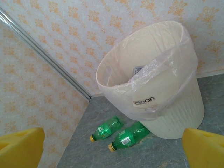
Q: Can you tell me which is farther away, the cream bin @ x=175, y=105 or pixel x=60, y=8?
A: pixel x=60, y=8
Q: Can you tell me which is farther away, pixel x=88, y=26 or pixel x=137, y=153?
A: pixel x=88, y=26
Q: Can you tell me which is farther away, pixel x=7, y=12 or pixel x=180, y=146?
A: pixel x=7, y=12
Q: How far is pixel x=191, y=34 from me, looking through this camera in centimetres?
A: 48.8
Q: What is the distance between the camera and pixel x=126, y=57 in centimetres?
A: 51.0
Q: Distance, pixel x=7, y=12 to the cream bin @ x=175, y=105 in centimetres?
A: 87.2
